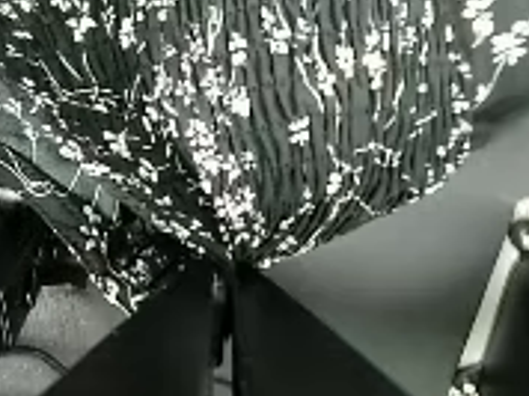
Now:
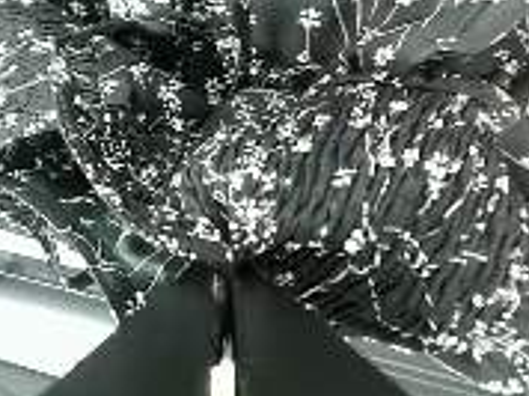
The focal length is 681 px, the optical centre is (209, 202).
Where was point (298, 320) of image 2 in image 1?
on the gripper
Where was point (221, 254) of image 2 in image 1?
moved
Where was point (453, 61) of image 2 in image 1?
out of view
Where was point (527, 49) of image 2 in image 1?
out of view
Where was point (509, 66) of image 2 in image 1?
out of view
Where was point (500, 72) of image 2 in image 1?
out of view
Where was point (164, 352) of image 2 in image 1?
on the gripper
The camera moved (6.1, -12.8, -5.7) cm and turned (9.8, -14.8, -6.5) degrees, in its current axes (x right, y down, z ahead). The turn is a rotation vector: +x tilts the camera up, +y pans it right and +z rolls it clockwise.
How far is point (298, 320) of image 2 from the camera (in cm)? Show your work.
In image 1: it moves with the camera, so can't triangulate
Depth by eye ≈ 12.2 cm
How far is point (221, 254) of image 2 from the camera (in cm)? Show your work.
In image 1: it moved, so can't triangulate
Depth by eye ≈ 15.1 cm
